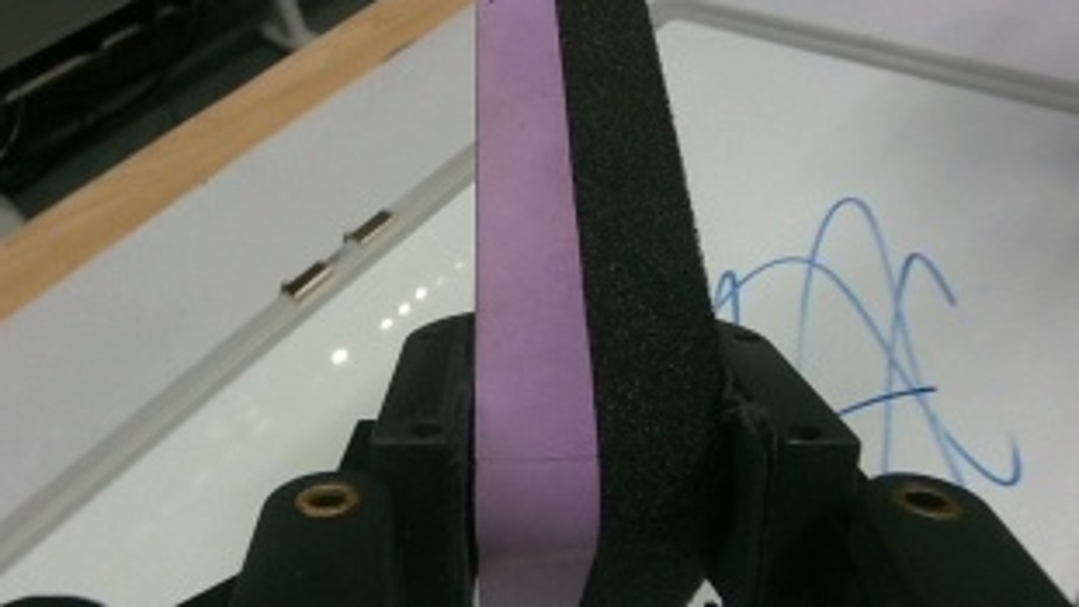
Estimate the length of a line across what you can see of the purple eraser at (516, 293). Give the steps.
Actual size ≈ 1.1 cm
Edge pixels: (477, 293), (581, 293)
Size in the image = 581 - 477 = 104 px
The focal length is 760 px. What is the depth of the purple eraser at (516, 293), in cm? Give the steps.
Distance from the camera = focal length × actual size / size in the image = 760 × 1.1 / 104 = 8.0 cm
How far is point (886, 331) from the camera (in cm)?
22.6
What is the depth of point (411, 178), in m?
0.33
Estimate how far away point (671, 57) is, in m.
0.34
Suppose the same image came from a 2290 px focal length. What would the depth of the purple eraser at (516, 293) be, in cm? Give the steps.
Distance from the camera = focal length × actual size / size in the image = 2290 × 1.1 / 104 = 24.2 cm
